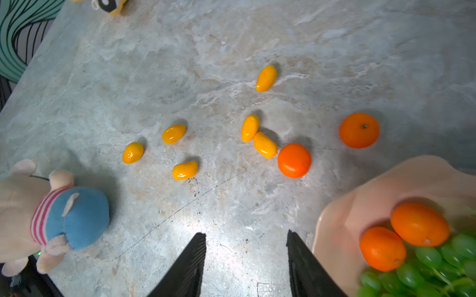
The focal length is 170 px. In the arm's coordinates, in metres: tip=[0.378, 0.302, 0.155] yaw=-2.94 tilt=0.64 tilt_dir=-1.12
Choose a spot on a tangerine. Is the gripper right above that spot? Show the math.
Tangerine: pixel (359, 129)
Where the gripper would land: (261, 201)
Offset right in the image ~ 0.119 m
Offset up in the image ~ 0.086 m
Image right, in the arm's axes = (cos(yaw), sin(yaw)) = (cos(-2.94), sin(-2.94)) = (-0.980, -0.200)
Image up, in the arm's axes = (-sin(yaw), cos(yaw)) = (0.200, -0.980)
Move = offset right * image right + offset up * image up = 0.119 * (-0.980, -0.200) + 0.086 * (0.200, -0.980) = (-0.099, -0.108) m
New position = tip + move = (0.378, 0.302) + (-0.099, -0.108) = (0.279, 0.194) m
Distance to move = sqrt((-0.099)**2 + (-0.108)**2) = 0.147 m
Lined up (within 0.02 m)? 0.147 >= 0.02, so no
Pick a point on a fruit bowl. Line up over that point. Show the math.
Fruit bowl: pixel (424, 180)
Where the gripper would land: (261, 201)
Offset right in the image ~ 0.166 m
Offset up in the image ~ 0.031 m
Image right, in the arm's axes = (cos(yaw), sin(yaw)) = (cos(-2.94), sin(-2.94)) = (-0.980, -0.200)
Image up, in the arm's axes = (-sin(yaw), cos(yaw)) = (0.200, -0.980)
Move = offset right * image right + offset up * image up = 0.166 * (-0.980, -0.200) + 0.031 * (0.200, -0.980) = (-0.156, -0.064) m
New position = tip + move = (0.378, 0.302) + (-0.156, -0.064) = (0.222, 0.238) m
Distance to move = sqrt((-0.156)**2 + (-0.064)**2) = 0.169 m
Lined up before moving (within 0.02 m)? 0.169 >= 0.02, so no
